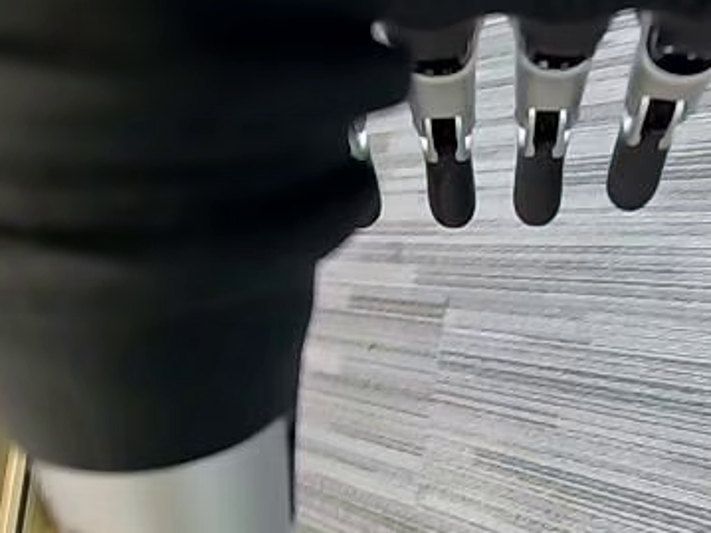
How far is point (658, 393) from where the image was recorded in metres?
0.62

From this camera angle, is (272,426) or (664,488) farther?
(664,488)

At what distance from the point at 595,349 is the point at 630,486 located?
0.15 meters

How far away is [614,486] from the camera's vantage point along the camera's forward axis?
0.62 metres

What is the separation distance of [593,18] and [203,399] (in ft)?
0.23

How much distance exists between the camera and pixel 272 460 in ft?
0.24

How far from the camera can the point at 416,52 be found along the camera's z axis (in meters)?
0.14

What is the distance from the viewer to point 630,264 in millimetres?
664

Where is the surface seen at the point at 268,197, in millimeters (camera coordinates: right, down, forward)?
(-8, -6, 58)

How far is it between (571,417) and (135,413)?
682mm

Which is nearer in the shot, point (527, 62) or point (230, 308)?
point (230, 308)

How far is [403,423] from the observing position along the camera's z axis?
83.9 cm

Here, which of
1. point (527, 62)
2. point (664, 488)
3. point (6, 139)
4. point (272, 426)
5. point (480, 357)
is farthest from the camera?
point (480, 357)

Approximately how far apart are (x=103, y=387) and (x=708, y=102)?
734mm

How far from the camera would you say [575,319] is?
2.271 ft

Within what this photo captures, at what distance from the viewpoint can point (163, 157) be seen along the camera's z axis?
5.2 cm

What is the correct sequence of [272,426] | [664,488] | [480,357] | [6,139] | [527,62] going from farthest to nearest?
[480,357] > [664,488] > [527,62] > [272,426] > [6,139]

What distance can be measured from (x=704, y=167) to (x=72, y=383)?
0.71 meters

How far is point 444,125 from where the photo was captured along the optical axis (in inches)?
6.74

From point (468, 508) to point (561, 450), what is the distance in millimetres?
149

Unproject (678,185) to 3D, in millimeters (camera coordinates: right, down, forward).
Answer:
(346, -87, 653)

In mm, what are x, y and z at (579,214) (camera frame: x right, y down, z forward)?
(262, -60, 718)

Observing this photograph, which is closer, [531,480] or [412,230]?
[531,480]
